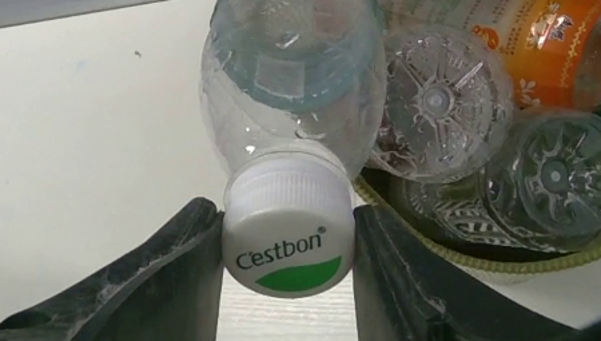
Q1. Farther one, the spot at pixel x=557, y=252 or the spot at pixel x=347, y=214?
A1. Ranking the spot at pixel x=557, y=252 and the spot at pixel x=347, y=214 by depth, the farther comes out as the spot at pixel x=557, y=252.

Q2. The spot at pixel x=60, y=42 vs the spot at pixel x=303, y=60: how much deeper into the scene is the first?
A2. The spot at pixel x=60, y=42 is more remote from the camera than the spot at pixel x=303, y=60 by 58.1 centimeters.

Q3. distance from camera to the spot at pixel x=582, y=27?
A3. From the lens, the spot at pixel x=582, y=27 is about 24.0 centimeters away.

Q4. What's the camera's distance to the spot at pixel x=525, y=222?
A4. The photo places the spot at pixel x=525, y=222 at a depth of 23.8 centimeters.

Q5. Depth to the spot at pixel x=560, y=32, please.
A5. The camera sees the spot at pixel x=560, y=32 at a depth of 24.3 centimeters.

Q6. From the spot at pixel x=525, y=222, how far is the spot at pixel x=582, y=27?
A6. The direct distance between the spot at pixel x=525, y=222 and the spot at pixel x=582, y=27 works out to 8.6 centimeters.

